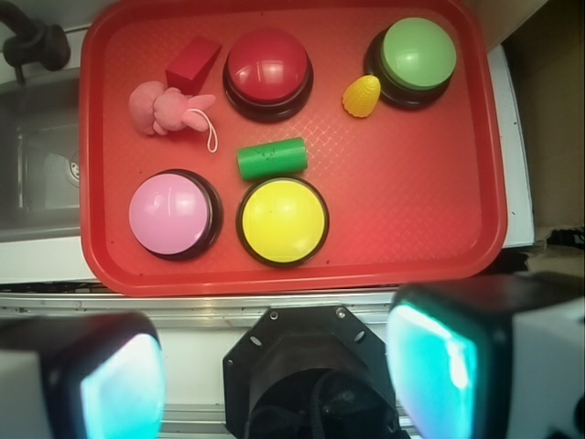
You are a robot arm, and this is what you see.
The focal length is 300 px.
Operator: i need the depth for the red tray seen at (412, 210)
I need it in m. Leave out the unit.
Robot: 0.296
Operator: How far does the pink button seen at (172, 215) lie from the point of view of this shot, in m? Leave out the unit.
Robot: 0.266
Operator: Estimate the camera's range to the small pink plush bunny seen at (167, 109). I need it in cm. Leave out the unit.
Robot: 26.4
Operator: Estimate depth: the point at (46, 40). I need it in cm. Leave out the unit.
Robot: 28.9
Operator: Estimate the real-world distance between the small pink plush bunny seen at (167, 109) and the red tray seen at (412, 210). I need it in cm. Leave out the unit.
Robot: 25.0
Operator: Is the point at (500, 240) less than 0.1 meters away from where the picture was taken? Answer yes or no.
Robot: no
